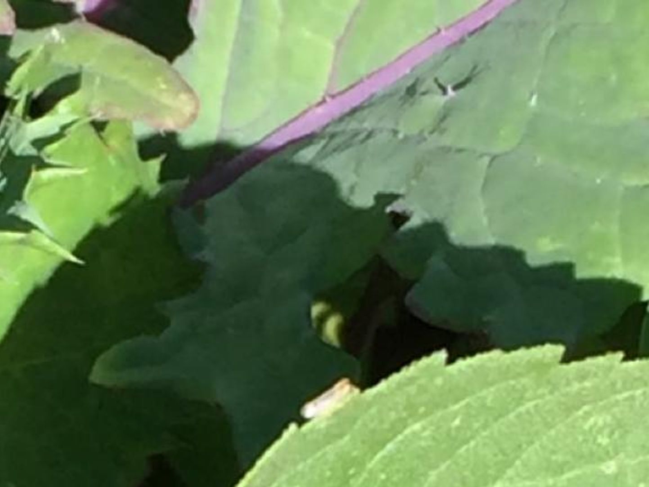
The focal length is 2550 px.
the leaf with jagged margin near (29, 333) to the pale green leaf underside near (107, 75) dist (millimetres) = 24
